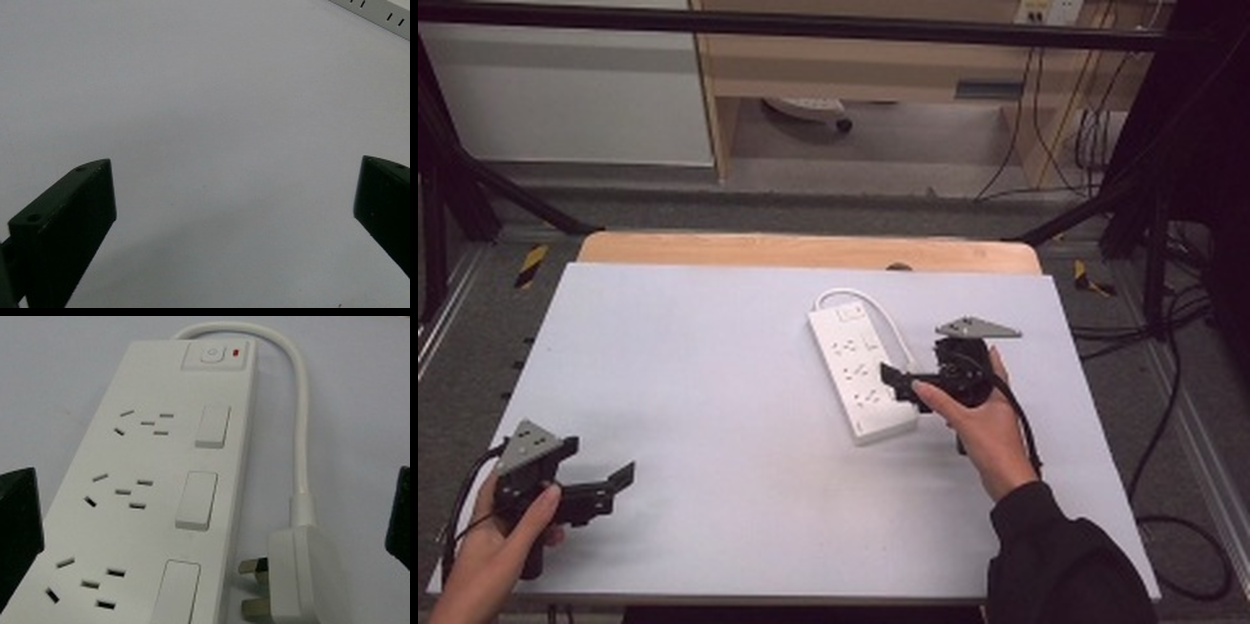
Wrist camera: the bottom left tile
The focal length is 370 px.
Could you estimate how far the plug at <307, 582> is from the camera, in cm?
12.6 centimetres
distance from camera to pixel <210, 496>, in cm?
16.2 centimetres
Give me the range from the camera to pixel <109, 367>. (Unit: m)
0.272 metres
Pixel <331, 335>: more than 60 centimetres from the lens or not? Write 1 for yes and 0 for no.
0
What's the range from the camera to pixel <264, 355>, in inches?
10.1 inches
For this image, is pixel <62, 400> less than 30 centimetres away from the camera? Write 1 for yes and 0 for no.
1
